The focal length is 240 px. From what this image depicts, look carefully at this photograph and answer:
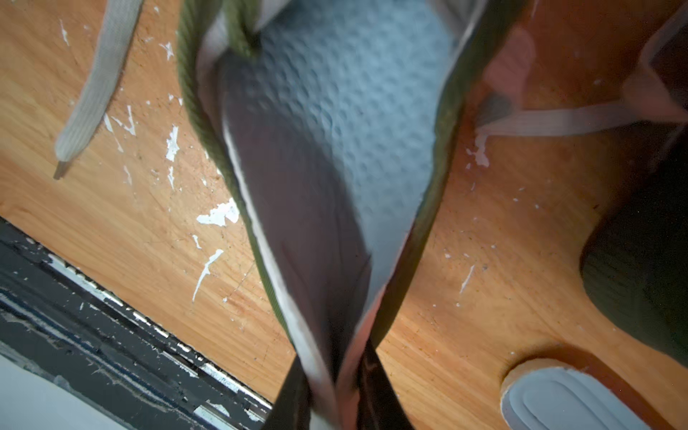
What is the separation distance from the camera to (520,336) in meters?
0.161

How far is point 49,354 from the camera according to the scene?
0.697ft

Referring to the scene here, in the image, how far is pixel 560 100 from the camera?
12.2 cm

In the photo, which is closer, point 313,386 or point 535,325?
point 313,386

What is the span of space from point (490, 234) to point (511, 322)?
0.062 meters

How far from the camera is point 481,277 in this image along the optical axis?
0.152 metres

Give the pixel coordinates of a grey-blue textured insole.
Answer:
(353,112)

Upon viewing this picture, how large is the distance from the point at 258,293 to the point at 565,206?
0.197 metres

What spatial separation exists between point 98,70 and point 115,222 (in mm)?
90

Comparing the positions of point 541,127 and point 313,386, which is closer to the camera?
point 313,386

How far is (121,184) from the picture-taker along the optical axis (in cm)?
16.0

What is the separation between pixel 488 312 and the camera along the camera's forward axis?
0.520ft

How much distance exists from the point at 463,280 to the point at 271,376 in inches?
6.40

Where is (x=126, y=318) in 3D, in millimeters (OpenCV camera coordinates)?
(-171, 82, 195)

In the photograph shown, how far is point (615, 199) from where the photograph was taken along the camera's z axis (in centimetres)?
13.2

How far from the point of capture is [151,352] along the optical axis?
20.3 cm

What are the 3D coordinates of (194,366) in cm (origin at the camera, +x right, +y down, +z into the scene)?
(-12.0, 12.4, 20.4)

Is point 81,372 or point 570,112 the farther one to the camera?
point 81,372
